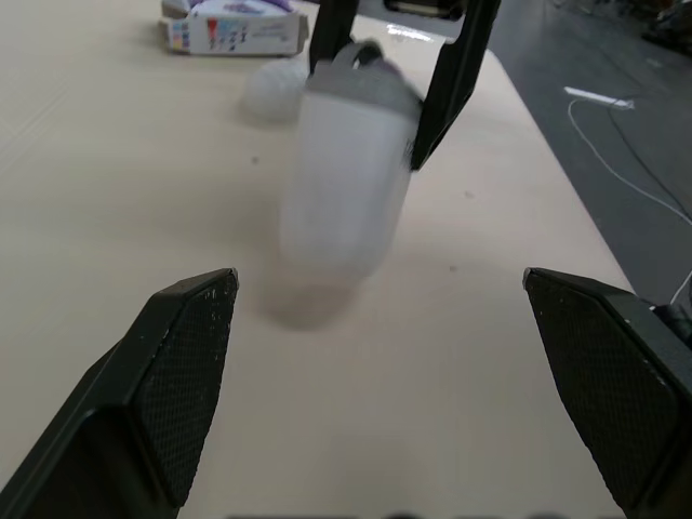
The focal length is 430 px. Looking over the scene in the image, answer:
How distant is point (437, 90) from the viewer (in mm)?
158

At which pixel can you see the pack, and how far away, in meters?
[233,26], 0.357 meters

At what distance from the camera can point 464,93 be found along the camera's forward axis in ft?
0.509

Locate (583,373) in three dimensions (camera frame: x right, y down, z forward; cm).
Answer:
(4.3, 2.1, 7.7)

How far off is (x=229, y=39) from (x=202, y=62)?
3.6 centimetres

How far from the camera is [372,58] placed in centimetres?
16.2

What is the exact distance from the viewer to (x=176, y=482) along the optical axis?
0.217 feet

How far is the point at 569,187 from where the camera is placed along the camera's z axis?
13.55 inches

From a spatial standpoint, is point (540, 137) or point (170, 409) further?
point (540, 137)

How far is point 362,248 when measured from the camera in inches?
6.87

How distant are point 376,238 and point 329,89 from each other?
61 millimetres

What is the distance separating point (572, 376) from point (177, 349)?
7.3cm

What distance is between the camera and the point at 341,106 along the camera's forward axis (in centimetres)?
15.1

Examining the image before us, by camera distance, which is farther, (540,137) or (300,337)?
(540,137)

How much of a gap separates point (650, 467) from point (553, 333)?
3.2 centimetres

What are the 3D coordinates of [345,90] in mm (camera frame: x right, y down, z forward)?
(-1, -62, 151)

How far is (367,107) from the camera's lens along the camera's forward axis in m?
0.150

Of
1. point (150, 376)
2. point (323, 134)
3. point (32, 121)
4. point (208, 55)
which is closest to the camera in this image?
point (150, 376)
